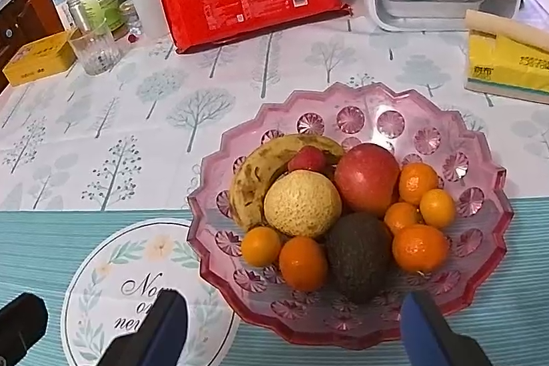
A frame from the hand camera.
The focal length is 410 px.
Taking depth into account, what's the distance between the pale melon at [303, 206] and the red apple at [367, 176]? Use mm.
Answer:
about 64 millimeters
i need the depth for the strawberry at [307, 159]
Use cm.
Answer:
about 36.8 centimeters
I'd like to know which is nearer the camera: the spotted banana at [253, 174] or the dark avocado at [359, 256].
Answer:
the dark avocado
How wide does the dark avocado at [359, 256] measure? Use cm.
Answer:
about 5.1 centimeters
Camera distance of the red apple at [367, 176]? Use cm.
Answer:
about 34.9 centimeters
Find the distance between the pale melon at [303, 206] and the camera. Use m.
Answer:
about 0.331 meters
